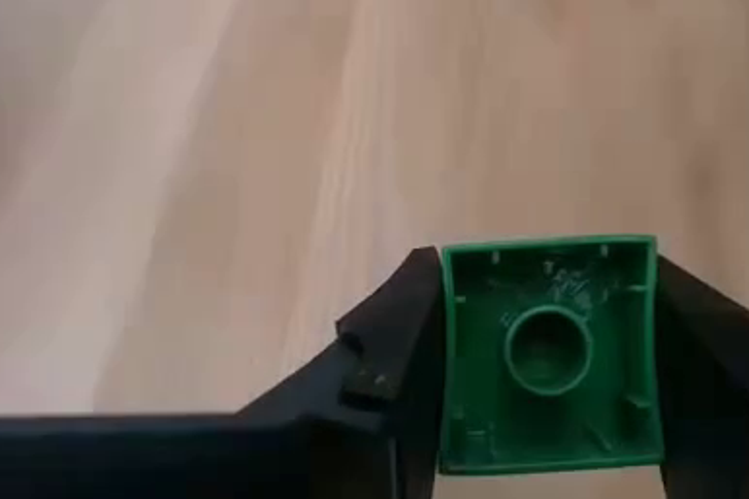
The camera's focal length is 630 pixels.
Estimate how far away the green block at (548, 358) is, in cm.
8.8
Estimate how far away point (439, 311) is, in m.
0.087
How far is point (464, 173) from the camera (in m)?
0.231
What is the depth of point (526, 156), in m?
0.241
